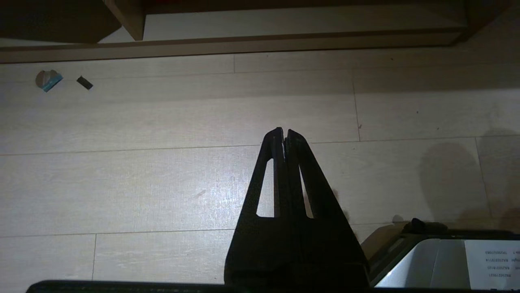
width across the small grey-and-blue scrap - 6 cm
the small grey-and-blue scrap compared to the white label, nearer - the white label
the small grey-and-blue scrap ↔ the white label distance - 99 cm
